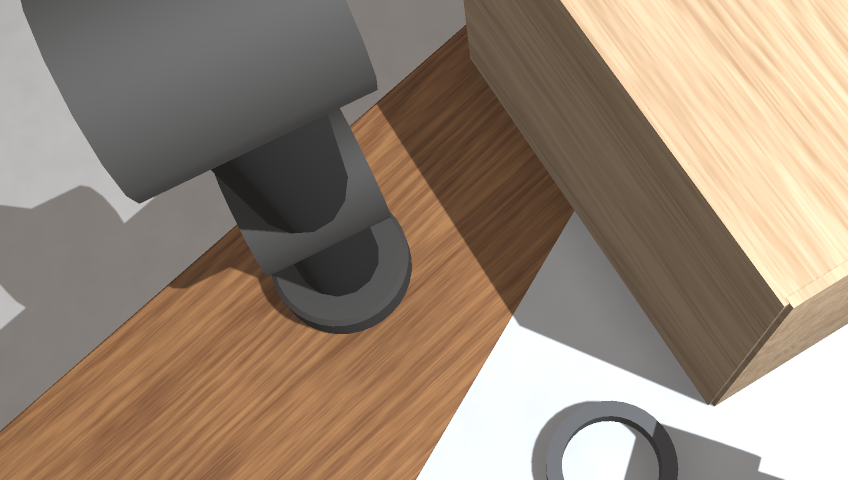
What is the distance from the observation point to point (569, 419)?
92.0 centimetres

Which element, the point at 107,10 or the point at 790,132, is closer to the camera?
the point at 107,10

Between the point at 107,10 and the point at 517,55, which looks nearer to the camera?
the point at 107,10

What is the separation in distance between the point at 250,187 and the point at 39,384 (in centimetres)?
118.4

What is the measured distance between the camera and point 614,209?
0.872 metres

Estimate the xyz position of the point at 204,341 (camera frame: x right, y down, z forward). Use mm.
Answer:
(-184, 85, 992)

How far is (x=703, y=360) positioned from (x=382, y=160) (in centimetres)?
32.8

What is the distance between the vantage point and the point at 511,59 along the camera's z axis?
2.993 feet

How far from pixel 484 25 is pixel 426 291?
0.734ft

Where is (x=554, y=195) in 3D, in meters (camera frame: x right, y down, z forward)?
(0.111, -0.038, 1.004)

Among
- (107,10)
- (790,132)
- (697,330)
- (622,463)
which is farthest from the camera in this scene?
(622,463)

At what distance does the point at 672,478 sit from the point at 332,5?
61.7 cm

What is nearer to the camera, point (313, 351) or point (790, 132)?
point (790, 132)

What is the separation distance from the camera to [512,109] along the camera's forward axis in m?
1.005

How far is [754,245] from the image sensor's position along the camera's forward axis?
0.659m

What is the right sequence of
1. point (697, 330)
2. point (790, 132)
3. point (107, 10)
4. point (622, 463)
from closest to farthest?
point (107, 10), point (790, 132), point (697, 330), point (622, 463)

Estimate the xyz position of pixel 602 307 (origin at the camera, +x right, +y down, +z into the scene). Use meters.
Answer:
(0.146, 0.055, 0.970)

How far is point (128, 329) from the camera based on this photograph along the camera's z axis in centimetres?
100.2

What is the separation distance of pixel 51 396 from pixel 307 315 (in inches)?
9.08

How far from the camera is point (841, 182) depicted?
66.6 centimetres

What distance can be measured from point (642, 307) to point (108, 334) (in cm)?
92.9

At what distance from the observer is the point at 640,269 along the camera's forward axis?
0.899 metres

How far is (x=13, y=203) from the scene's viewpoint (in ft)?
5.668
